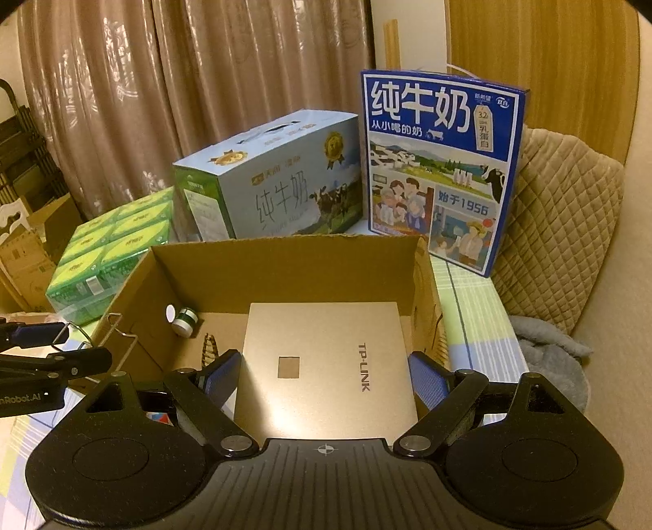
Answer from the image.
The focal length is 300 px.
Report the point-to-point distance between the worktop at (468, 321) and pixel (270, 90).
Roughly 114.4 cm in a straight line.
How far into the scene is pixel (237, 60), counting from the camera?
Depth: 98.6 cm.
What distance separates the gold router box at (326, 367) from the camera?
It's roughly 13.2 cm from the lens.
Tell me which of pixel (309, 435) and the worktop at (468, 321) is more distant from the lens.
That's the worktop at (468, 321).
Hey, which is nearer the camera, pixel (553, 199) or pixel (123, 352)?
Should be pixel (123, 352).
